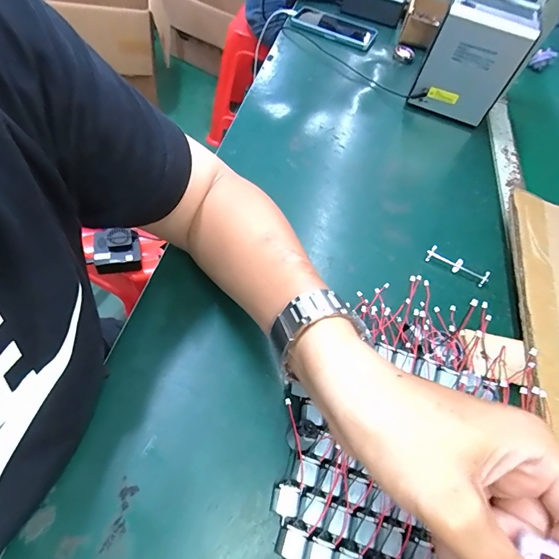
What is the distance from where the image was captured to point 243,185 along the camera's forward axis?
0.335 meters

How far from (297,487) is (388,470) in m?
0.144

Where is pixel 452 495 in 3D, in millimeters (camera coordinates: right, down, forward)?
(69, 87, 153)

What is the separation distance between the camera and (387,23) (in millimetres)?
822

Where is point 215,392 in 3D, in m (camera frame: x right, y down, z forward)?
(-0.058, 0.101, 0.329)

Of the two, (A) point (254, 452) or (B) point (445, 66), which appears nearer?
(A) point (254, 452)

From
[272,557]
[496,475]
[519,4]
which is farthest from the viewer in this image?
[519,4]

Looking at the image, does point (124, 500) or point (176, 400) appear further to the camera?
point (176, 400)

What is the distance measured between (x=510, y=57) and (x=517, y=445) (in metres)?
0.581

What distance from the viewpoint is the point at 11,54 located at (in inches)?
7.18

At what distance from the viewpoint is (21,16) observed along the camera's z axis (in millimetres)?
187

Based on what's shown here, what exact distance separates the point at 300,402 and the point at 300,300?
0.137 metres

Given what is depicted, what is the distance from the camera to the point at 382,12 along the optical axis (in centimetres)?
82.7

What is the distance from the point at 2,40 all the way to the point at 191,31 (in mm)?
1947

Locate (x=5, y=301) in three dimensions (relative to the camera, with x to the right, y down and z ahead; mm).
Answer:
(-149, 12, 195)

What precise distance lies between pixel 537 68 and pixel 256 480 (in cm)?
104.4

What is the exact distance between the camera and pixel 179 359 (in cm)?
33.7

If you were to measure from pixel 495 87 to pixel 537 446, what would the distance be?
58.5cm

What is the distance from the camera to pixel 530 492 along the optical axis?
0.568 feet

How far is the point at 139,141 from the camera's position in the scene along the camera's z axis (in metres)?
0.259

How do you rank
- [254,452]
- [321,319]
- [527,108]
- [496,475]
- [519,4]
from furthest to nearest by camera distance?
1. [527,108]
2. [519,4]
3. [254,452]
4. [321,319]
5. [496,475]

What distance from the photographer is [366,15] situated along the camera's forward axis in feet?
2.712

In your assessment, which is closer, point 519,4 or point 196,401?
point 196,401
